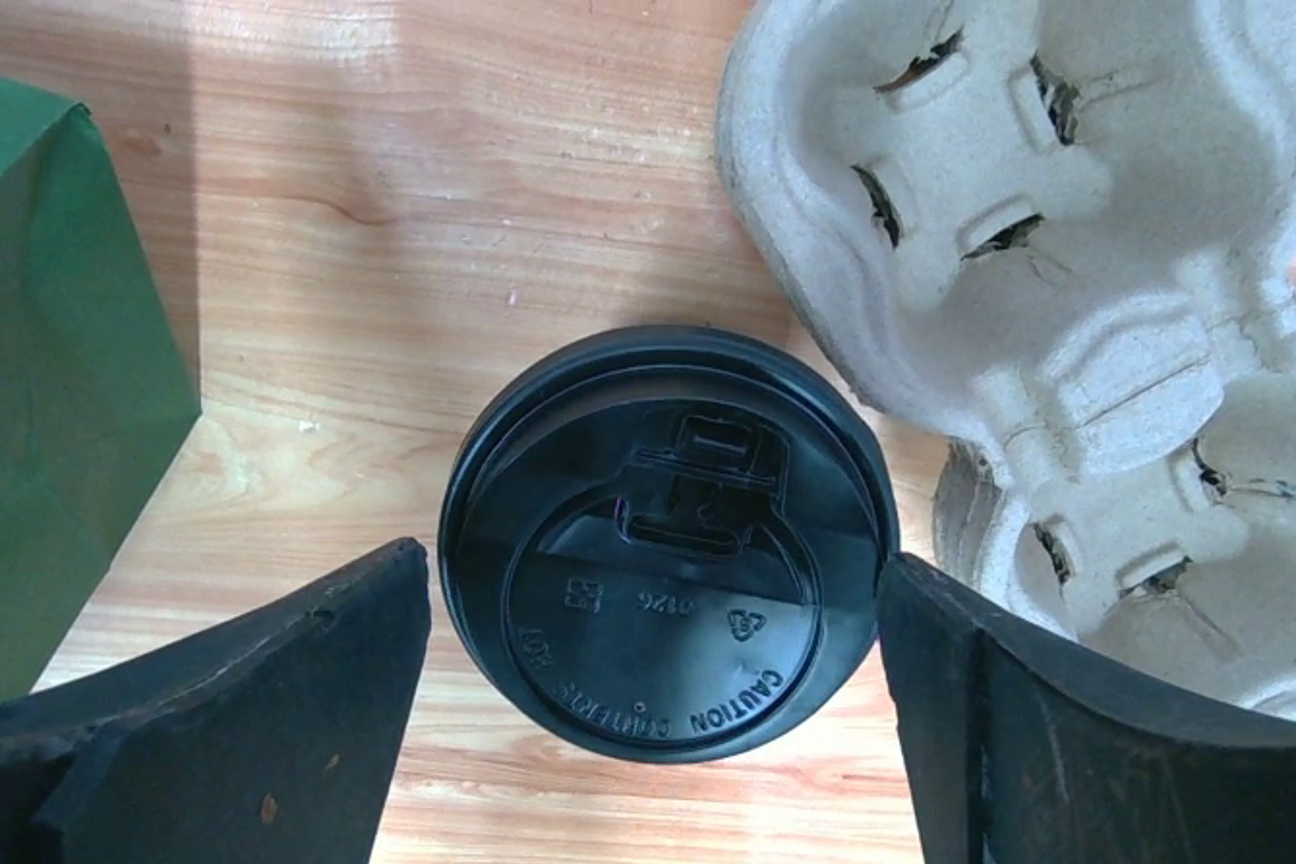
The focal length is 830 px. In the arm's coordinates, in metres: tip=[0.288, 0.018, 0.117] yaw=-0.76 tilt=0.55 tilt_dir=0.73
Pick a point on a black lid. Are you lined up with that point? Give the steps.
Black lid: at (666, 540)
Spot straight below the gripper: (651, 559)
Error right in the picture ≈ 0.003 m
Error up in the picture ≈ 0.007 m
Picture right, in the arm's axes = (cos(yaw), sin(yaw)) = (cos(-0.76), sin(-0.76)) = (0.725, -0.689)
Picture up, in the arm's axes = (-sin(yaw), cos(yaw)) = (0.689, 0.725)
Move = error right × picture right + error up × picture up = 0.003 × (0.725, -0.689) + 0.007 × (0.689, 0.725) = (0.007, 0.003) m
Target = tip + move = (0.288, 0.018) + (0.007, 0.003) = (0.295, 0.021) m
Distance to move = √(0.007² + 0.003²) = 0.008 m
Lined up (within 0.02 m)? 0.008 < 0.02, so yes
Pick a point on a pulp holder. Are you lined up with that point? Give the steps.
Pulp holder: at (1026, 172)
Spot straight below the gripper: (651, 559)
Error right in the picture ≈ 0.091 m
Error up in the picture ≈ 0.066 m
Picture right, in the arm's axes = (cos(yaw), sin(yaw)) = (cos(-0.76), sin(-0.76)) = (0.725, -0.689)
Picture up, in the arm's axes = (-sin(yaw), cos(yaw)) = (0.689, 0.725)
Move = error right × picture right + error up × picture up = 0.091 × (0.725, -0.689) + 0.066 × (0.689, 0.725) = (0.111, -0.015) m
Target = tip + move = (0.288, 0.018) + (0.111, -0.015) = (0.399, 0.003) m
Distance to move = √(0.111² + (-0.015)²) = 0.112 m
Lined up (within 0.02 m)? 0.112 ≥ 0.02, so no
